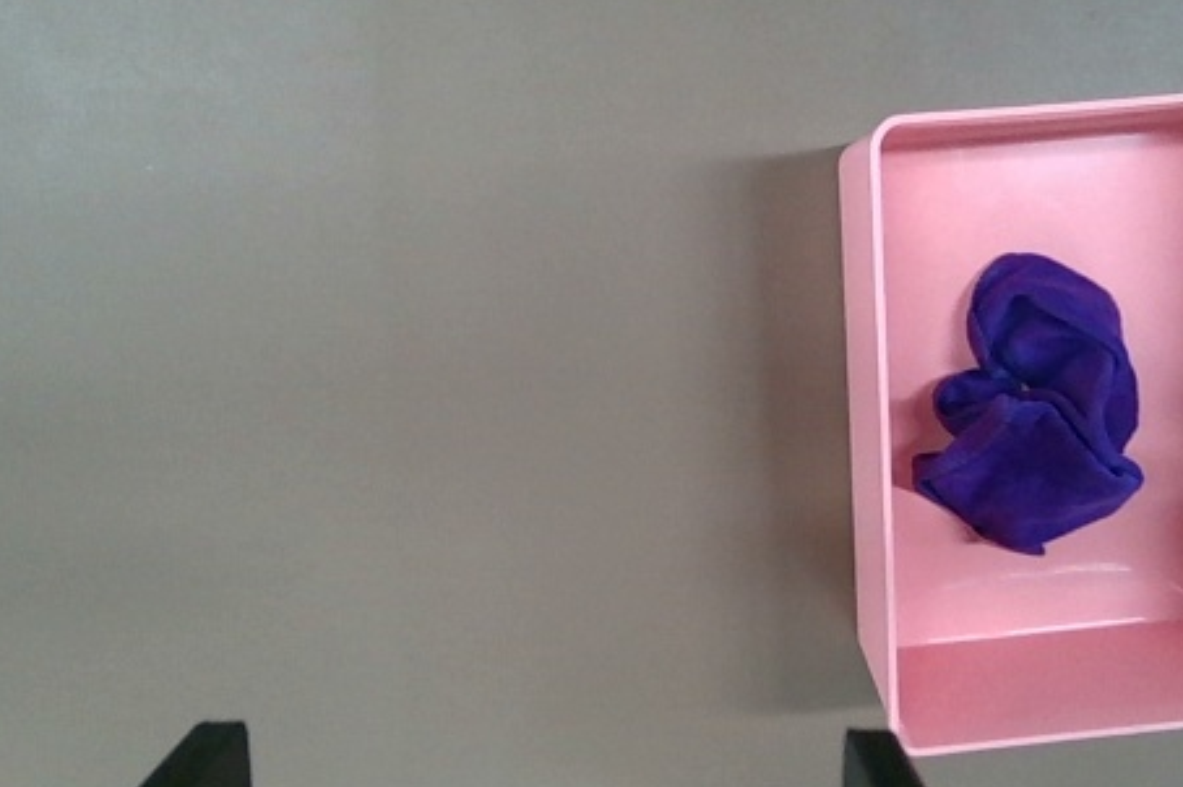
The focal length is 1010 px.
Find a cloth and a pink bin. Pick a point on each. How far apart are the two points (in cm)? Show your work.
Cloth: at (1033, 407), depth ≈ 52.0 cm
Pink bin: at (863, 407), depth ≈ 52.8 cm
Offset in the image plane ≈ 8.6 cm
Depth offset = 52.8 - 52.0 = 0.8 cm
Straight-line distance = sqrt(offset in the image plane^2 + depth offset^2) = sqrt(8.6^2 + 0.8^2) = 8.6 cm
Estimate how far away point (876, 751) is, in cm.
13.8
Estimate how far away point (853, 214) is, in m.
0.517
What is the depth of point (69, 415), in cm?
56.4
